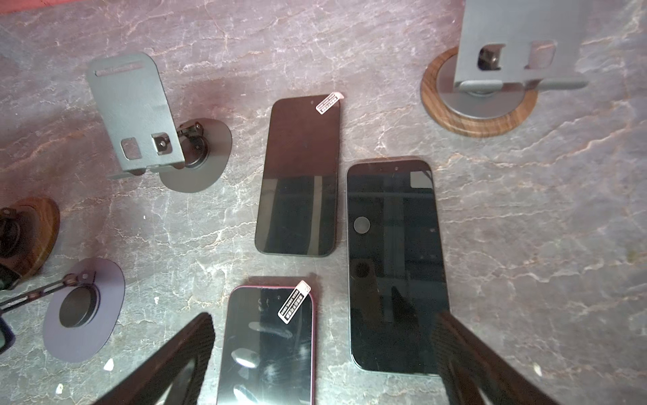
fingertip-to-dark phone at <396, 284> distance (m) = 0.094
the pink-edged phone at <266, 366> left-right relation to gripper = left
the pink-edged phone at <266, 366> distance along gripper axis (m) = 0.035
Vertical fingertip aim correction toward the pink-edged phone at <266, 366> (wrist cam) = down
